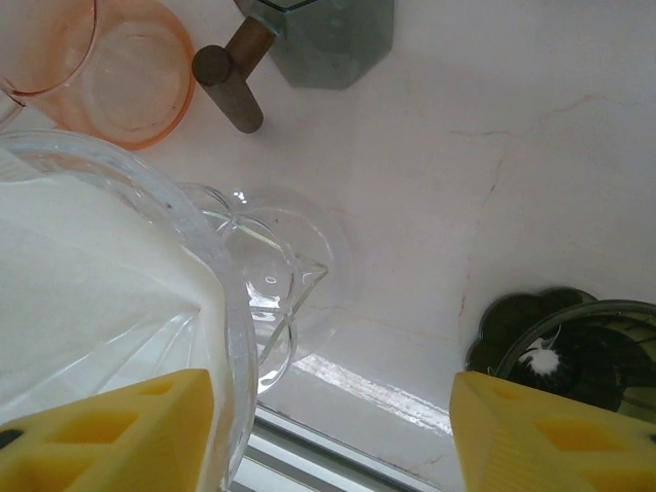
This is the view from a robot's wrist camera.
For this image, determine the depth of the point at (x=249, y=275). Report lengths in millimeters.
279 millimeters
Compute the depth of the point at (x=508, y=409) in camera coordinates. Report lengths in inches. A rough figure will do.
3 inches
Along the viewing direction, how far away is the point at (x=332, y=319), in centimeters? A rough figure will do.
27 centimeters
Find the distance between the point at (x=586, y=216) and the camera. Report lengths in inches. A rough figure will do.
10 inches
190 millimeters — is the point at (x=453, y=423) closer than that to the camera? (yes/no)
yes
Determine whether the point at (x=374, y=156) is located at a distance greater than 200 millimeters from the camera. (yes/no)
yes
